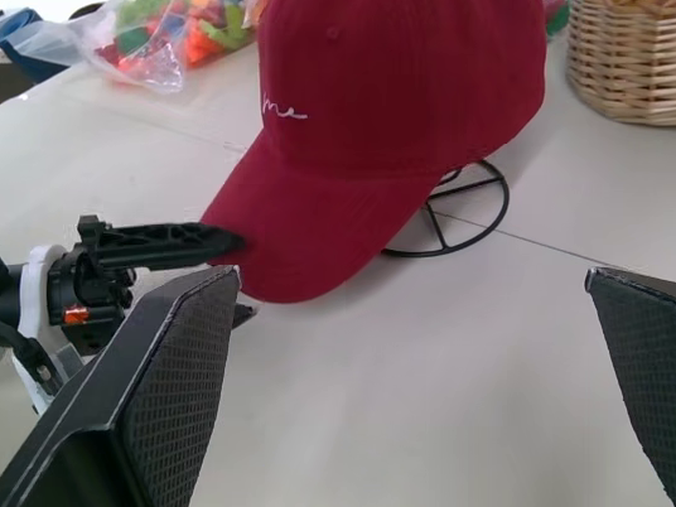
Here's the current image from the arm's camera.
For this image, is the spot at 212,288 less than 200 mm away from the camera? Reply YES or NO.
YES
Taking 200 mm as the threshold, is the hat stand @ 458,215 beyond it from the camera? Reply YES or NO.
YES
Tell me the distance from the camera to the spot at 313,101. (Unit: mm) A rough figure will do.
268 mm or so.
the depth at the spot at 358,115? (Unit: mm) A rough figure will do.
It's 269 mm away.
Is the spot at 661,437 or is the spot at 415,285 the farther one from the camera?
The spot at 415,285, it's more distant.
